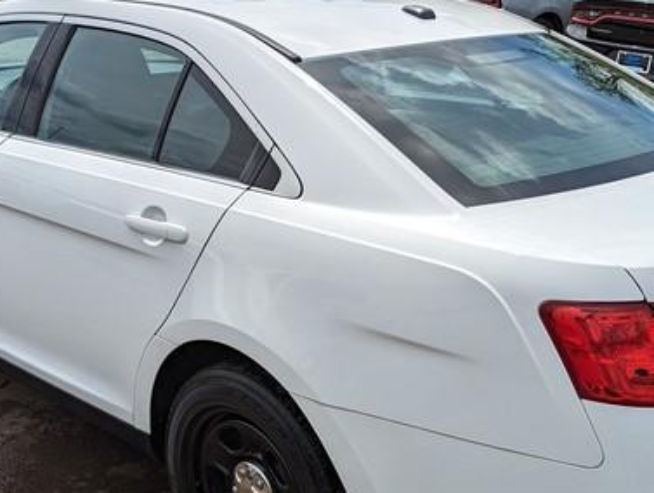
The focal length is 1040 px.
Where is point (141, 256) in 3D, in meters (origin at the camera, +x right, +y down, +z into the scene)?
(-0.53, 0.03, 3.00)

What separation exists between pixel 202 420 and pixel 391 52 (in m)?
1.20

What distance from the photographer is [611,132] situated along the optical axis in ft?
10.0

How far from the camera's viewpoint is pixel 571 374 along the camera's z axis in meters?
2.13

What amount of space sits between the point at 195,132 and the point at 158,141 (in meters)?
0.16

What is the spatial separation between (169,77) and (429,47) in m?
0.79

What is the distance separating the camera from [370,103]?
280cm

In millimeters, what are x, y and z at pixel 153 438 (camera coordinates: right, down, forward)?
(-522, 580, 3151)

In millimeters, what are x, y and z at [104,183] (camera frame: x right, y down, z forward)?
(-659, -186, 3157)

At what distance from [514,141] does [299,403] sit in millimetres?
946

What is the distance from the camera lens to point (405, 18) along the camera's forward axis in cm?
342

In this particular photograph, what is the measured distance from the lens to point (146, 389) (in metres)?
3.08

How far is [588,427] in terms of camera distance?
6.94ft

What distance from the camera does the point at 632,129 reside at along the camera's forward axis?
3.12m

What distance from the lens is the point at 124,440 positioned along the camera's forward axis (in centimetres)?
330

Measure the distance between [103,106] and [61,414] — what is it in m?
1.41

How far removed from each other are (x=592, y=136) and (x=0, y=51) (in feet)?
7.14

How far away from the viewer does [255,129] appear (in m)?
2.84
